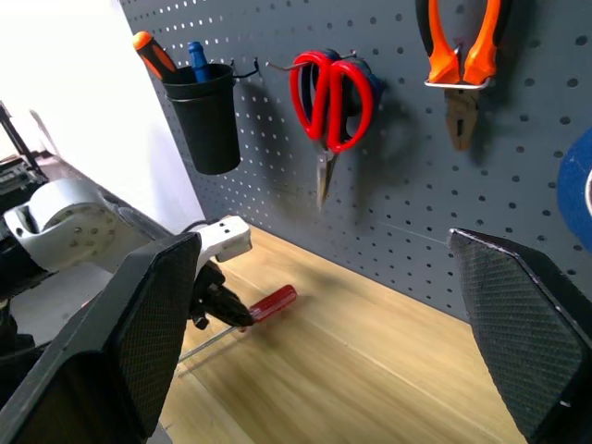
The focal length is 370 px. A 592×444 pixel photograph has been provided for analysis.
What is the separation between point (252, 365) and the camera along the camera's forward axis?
1.384ft

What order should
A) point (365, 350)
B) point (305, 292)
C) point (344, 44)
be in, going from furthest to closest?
point (305, 292)
point (365, 350)
point (344, 44)

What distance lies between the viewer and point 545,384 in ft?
0.21

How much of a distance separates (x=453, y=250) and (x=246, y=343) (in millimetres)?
389

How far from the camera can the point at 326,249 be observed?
0.56m

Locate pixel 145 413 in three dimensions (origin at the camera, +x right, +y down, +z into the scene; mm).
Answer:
(-27, 36, 69)

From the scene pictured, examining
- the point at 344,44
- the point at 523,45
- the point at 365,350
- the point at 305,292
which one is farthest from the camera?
the point at 305,292

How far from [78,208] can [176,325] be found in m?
0.26

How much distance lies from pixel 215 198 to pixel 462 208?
0.50 metres

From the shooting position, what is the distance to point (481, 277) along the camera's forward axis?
0.289ft

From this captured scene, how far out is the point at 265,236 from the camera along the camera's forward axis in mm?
629

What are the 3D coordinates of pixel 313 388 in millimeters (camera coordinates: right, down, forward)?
(25, 174, 379)

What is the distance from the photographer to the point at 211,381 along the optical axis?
418 millimetres

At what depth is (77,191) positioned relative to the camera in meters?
0.30

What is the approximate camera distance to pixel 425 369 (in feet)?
1.20

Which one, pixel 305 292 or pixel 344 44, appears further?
pixel 305 292

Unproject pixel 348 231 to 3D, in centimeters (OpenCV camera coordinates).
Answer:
(8.0, 1.2, 49.5)

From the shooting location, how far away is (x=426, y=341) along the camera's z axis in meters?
0.39

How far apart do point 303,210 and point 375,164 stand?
0.574 feet

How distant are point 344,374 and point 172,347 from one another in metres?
0.34

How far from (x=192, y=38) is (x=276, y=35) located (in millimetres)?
162

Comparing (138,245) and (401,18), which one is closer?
(401,18)

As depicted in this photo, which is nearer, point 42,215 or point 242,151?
point 42,215
